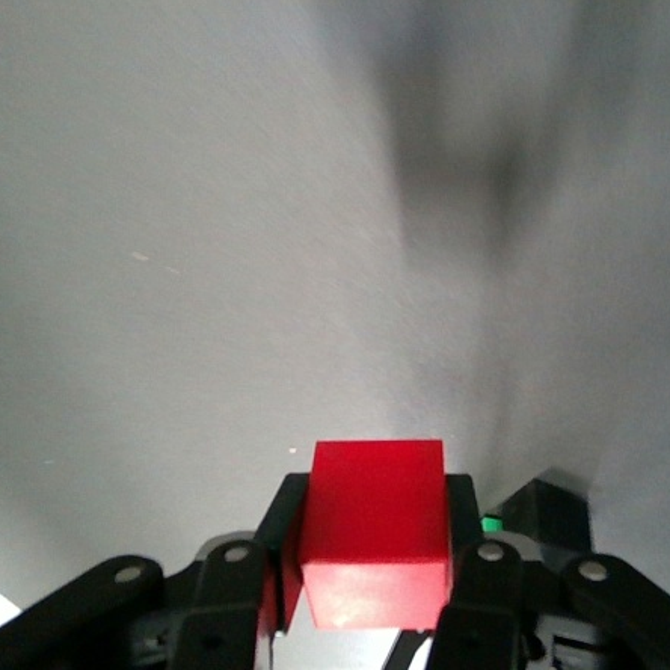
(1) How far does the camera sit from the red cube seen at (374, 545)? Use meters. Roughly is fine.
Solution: 0.13 m or so.
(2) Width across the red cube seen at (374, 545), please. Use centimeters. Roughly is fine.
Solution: About 3 cm, judging by the image.
